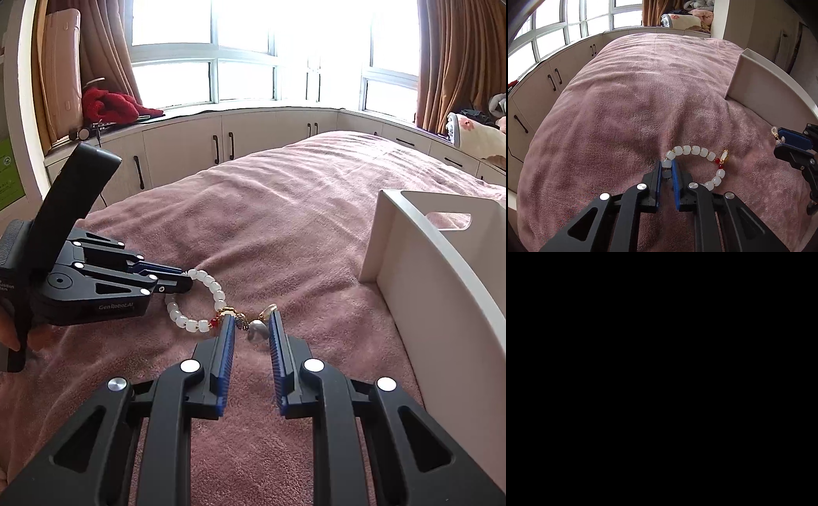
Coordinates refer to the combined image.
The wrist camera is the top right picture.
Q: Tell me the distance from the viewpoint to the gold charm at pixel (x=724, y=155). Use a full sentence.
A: Seen from the camera, the gold charm at pixel (x=724, y=155) lies at a depth of 127 mm.
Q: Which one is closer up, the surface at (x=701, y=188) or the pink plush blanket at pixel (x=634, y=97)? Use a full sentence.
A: Of the surface at (x=701, y=188) and the pink plush blanket at pixel (x=634, y=97), the one in front from the camera's view is the surface at (x=701, y=188).
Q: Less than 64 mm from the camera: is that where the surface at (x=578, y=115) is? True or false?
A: false
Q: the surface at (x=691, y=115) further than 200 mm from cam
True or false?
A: false
